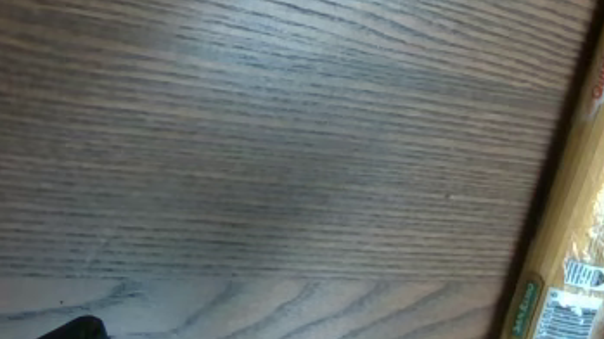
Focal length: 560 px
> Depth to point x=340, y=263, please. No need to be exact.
23 centimetres
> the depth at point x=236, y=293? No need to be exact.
23 centimetres
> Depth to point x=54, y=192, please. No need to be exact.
20 centimetres
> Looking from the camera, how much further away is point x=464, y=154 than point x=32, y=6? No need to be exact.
4 centimetres
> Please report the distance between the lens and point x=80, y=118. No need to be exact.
20 centimetres
